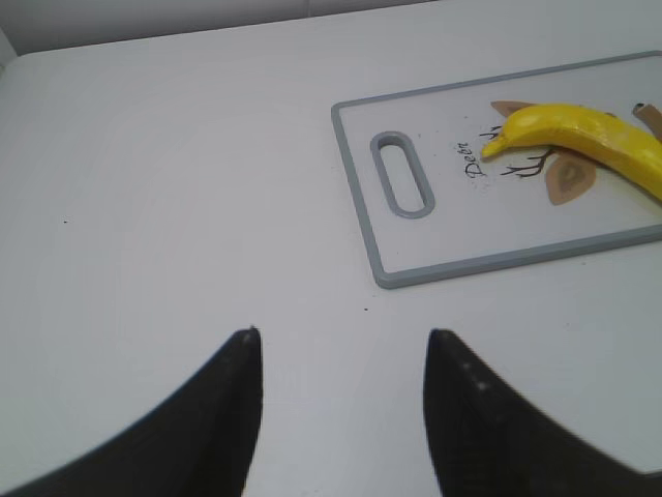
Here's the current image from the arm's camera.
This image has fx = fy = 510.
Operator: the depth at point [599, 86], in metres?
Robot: Approximately 0.509 metres
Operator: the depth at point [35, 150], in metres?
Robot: Approximately 0.517 metres
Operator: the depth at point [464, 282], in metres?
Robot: Approximately 0.387 metres
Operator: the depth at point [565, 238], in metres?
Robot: Approximately 0.398 metres
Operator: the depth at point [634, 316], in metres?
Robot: Approximately 0.360 metres
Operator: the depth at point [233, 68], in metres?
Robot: Approximately 0.583 metres
